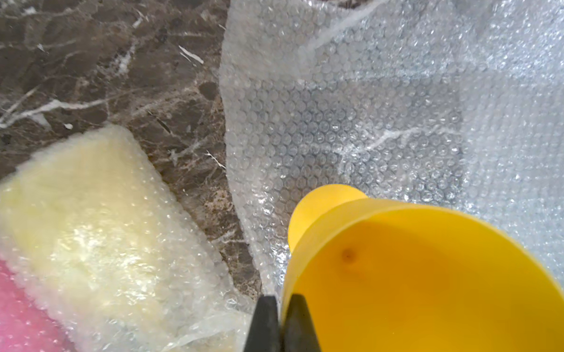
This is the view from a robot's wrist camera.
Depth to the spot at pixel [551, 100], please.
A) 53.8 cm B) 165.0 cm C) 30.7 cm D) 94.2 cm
C
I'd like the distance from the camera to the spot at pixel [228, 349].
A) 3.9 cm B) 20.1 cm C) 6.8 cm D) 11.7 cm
B
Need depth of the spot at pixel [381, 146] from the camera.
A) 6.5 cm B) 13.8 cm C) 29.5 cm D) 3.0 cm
C
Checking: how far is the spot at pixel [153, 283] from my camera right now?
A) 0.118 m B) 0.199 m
B
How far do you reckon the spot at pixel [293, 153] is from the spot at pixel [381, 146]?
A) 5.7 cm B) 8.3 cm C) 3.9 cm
B
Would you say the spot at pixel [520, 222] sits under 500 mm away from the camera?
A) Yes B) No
A
